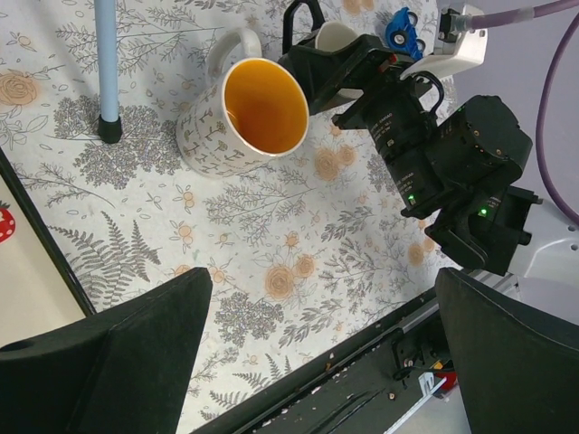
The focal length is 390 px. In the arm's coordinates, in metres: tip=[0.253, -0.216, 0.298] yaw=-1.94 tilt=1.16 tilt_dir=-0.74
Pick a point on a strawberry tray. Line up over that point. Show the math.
Strawberry tray: at (16, 297)
Where the gripper would land: (134, 274)
Error right in the image ≈ -0.087 m
Error up in the image ≈ -0.020 m
Image right, in the arm's axes = (cos(yaw), sin(yaw)) = (cos(-1.94), sin(-1.94)) = (-0.361, -0.933)
Image up, in the arm's axes = (-sin(yaw), cos(yaw)) = (0.933, -0.361)
Move = error right × image right + error up × image up = -0.087 × (-0.361, -0.933) + (-0.020) × (0.933, -0.361) = (0.013, 0.088) m
New position = tip + move = (0.253, -0.216) + (0.013, 0.088) = (0.266, -0.128) m
Distance to move = √(0.013² + 0.088²) = 0.089 m
Lined up already (within 0.02 m)? 0.089 ≥ 0.02, so no
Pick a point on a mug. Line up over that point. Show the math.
Mug: at (258, 117)
Where the gripper would land: (134, 274)
Error right in the image ≈ 0.092 m
Error up in the image ≈ 0.163 m
Image right, in the arm's axes = (cos(yaw), sin(yaw)) = (cos(-1.94), sin(-1.94)) = (-0.361, -0.933)
Image up, in the arm's axes = (-sin(yaw), cos(yaw)) = (0.933, -0.361)
Move = error right × image right + error up × image up = 0.092 × (-0.361, -0.933) + 0.163 × (0.933, -0.361) = (0.119, -0.145) m
New position = tip + move = (0.253, -0.216) + (0.119, -0.145) = (0.372, -0.361) m
Distance to move = √(0.119² + (-0.145)²) = 0.188 m
Lined up already (within 0.02 m)? 0.188 ≥ 0.02, so no
